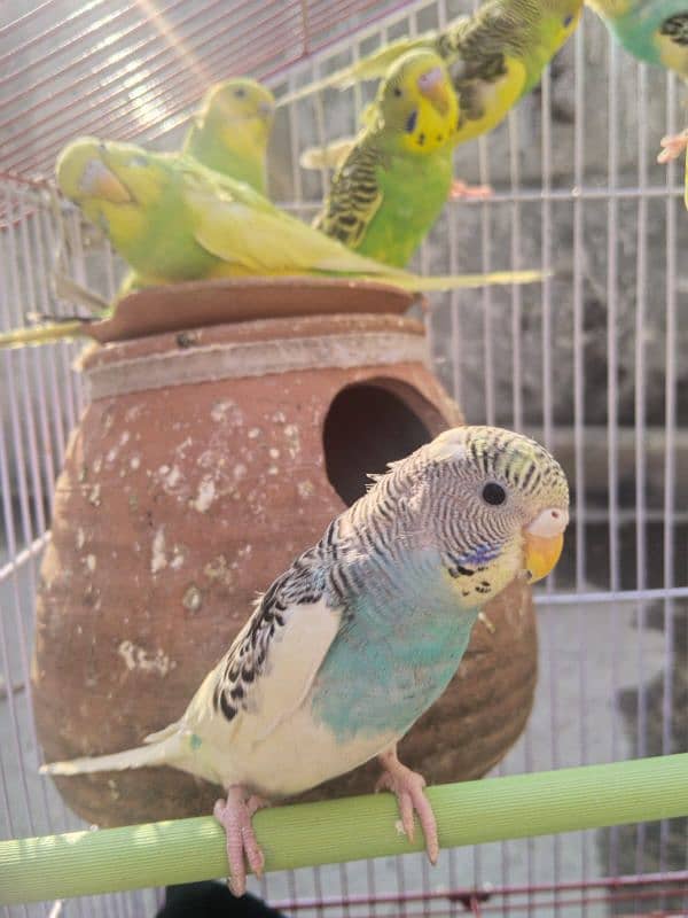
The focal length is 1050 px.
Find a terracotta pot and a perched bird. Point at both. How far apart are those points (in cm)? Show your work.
Terracotta pot: at (226, 531), depth ≈ 32.3 cm
Perched bird: at (362, 633), depth ≈ 26.4 cm
Offset across the image ≈ 4.6 cm
Depth offset = 32.3 − 26.4 = 5.9 cm
Total distance = √(offset across the image² + depth offset²) = √(4.6² + 5.9²) = 7.5 cm
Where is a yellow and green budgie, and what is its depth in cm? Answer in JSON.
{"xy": [208, 224], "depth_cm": 36.4}
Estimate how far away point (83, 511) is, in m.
0.342
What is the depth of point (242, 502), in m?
0.325
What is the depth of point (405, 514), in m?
0.260
